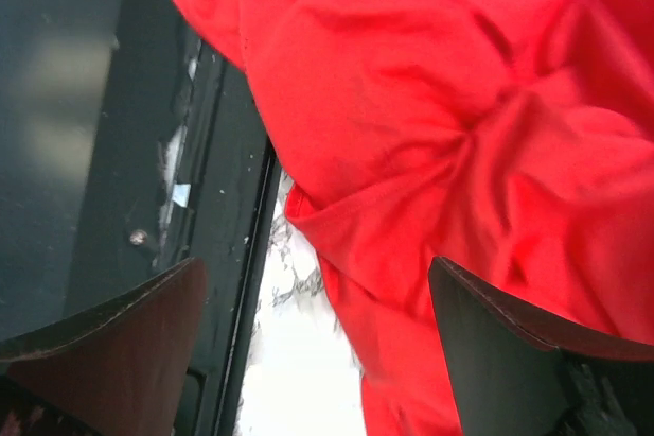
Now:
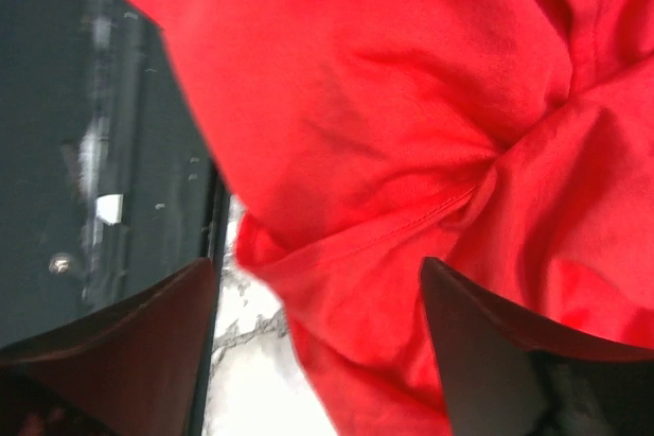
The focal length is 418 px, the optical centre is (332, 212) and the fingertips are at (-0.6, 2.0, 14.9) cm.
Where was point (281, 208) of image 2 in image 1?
[321, 176]
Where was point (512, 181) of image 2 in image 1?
[478, 142]
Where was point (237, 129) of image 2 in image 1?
[293, 122]
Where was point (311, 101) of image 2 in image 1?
[345, 101]
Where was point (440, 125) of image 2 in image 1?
[430, 114]
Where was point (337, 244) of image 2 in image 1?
[362, 198]
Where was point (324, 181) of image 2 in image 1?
[353, 154]
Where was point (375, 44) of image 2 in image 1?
[388, 63]
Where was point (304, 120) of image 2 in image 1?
[340, 114]
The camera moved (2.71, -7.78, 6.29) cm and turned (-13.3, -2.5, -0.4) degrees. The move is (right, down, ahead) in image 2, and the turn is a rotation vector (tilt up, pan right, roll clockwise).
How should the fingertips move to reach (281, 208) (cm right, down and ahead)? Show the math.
In image 1: (321, 176)
Lens distortion: small
Corrected for the turn = (321, 176) rotated by (13.3, 2.5, 0.4) degrees = (340, 74)
Disparity in y = 74 - 208 = -134 px
Pixels from centre = 74 - 212 = -138 px
Depth = (focal length · move down - pixels from centre · move ahead) / disparity = (418 · (-7.78) - (-138) · 6.29) / (-134) = (-3252.04 - (-868.02)) / (-134) = -2384.02 / (-134) = 17.8 cm
Right of the camera = (x - centre x) · depth / focal length = (281 - 332) · 17.8 / 418 = -2.2 cm
Down from the camera = (y - centre y) · depth / focal length = (208 - 212) · 17.8 / 418 = -0.2 cm
Offset = (right, down, depth) - fingertips = (-2.2, -0.2, 17.8) - (-0.6, 2.0, 14.9) = (-1.6, -2.2, 2.9) cm
Between the fingers? no
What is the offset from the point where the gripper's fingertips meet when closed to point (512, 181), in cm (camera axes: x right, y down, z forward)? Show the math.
In image 1: (478, 142)
Lens distortion: small
Corrected for the turn = (478, 142) rotated by (13.3, 2.5, 0.4) degrees = (511, 35)
Disparity in y = 35 - 181 = -146 px
Pixels from centre = 35 - 212 = -177 px
Depth = (focal length · move down - pixels from centre · move ahead) / disparity = (418 · (-7.78) - (-177) · 6.29) / (-146) = (-3252.04 - (-1113.33)) / (-146) = -2138.71 / (-146) = 14.6 cm
Right of the camera = (x - centre x) · depth / focal length = (512 - 332) · 14.6 / 418 = 6.3 cm
Down from the camera = (y - centre y) · depth / focal length = (181 - 212) · 14.6 / 418 = -1.1 cm
Offset = (right, down, depth) - fingertips = (6.3, -1.1, 14.6) - (-0.6, 2.0, 14.9) = (6.9, -3.1, -0.3) cm
Between the fingers? no
